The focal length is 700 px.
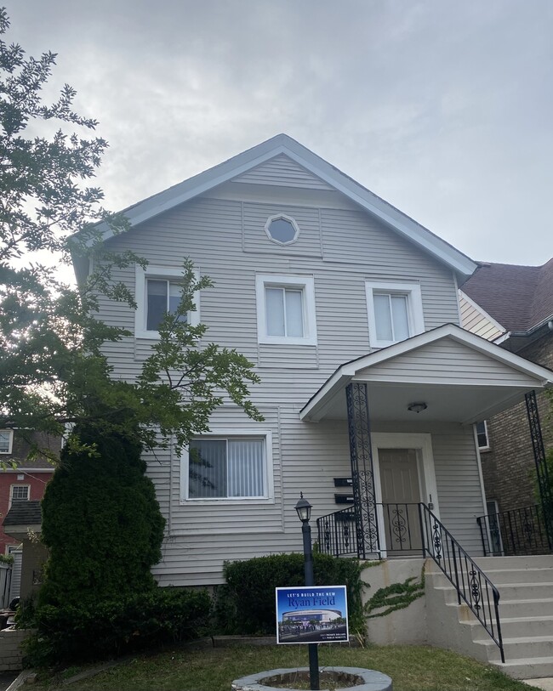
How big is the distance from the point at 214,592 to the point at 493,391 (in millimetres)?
5690

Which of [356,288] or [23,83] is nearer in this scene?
[23,83]

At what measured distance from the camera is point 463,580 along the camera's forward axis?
9.08m

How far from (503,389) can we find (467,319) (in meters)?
7.41

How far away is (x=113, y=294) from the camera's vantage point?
11.2m

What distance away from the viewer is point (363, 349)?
13578mm

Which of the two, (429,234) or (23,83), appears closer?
(23,83)

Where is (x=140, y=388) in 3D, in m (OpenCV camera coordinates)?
(-1.74, 0.55, 8.92)

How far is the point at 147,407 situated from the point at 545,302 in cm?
1235

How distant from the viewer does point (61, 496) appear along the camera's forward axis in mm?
10039

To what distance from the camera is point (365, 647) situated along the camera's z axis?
9305mm

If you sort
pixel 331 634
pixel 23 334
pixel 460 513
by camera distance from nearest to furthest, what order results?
pixel 331 634 → pixel 23 334 → pixel 460 513

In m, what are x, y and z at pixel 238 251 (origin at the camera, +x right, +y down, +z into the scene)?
(-0.75, -1.86, 13.75)

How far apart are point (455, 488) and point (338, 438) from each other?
8.06 feet

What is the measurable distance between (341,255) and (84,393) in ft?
23.2

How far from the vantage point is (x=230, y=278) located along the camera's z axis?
13.5 metres

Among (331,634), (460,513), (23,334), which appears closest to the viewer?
(331,634)

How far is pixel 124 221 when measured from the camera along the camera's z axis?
32.5 feet

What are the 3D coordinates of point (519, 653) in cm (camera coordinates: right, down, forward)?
(283, 359, 814)

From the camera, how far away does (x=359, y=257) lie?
1430 centimetres

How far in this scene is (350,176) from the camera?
14461 mm

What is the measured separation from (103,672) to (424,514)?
5899 mm

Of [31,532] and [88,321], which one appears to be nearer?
[88,321]
